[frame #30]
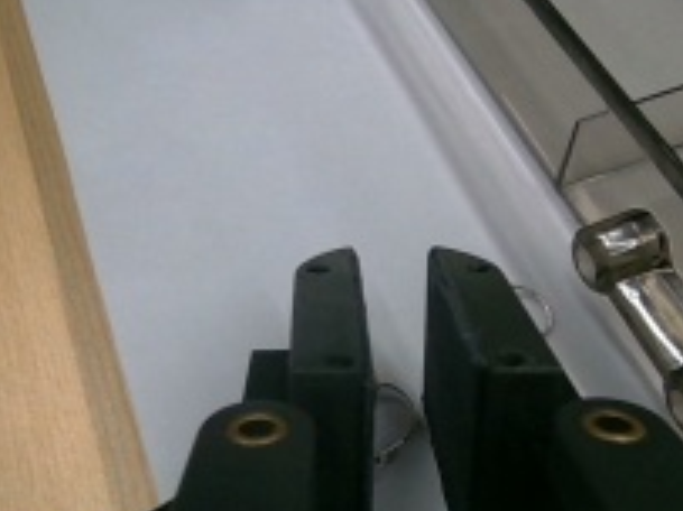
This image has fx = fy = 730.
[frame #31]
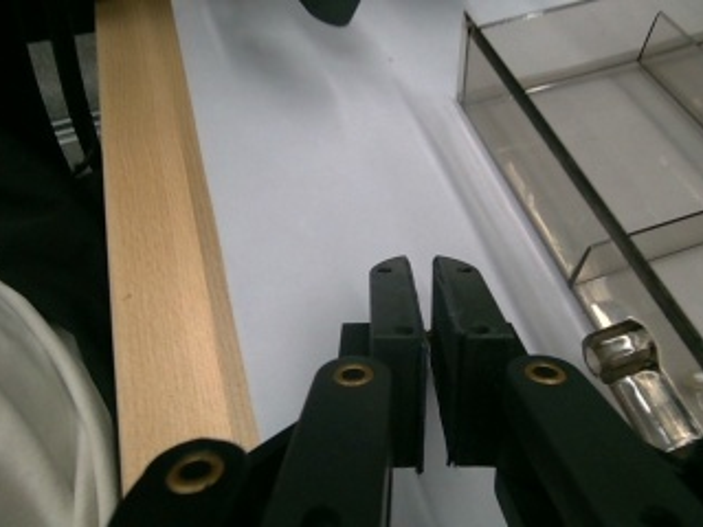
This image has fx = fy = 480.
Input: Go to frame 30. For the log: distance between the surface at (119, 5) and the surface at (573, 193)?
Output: It's about 11.0 cm.
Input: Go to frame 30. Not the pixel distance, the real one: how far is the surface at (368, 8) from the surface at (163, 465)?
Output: The distance is about 11.0 cm.
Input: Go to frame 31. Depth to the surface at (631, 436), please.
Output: It's about 4.9 cm away.
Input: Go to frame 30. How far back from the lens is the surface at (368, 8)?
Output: It's about 16.6 cm away.
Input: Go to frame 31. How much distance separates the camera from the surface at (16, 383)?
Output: Around 16.4 cm.
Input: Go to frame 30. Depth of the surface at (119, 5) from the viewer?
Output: Roughly 16.9 cm from the viewpoint.
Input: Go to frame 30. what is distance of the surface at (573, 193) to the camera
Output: Depth: 13.6 cm.
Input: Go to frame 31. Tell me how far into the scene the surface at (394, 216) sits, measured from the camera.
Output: Somewhere near 13.7 cm.
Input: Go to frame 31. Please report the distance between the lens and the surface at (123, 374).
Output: The camera is 14.1 cm from the surface at (123, 374).
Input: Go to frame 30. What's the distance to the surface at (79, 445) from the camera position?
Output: Approximately 13.1 cm.
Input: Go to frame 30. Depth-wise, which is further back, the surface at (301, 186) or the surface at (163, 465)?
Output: I think the surface at (301, 186).
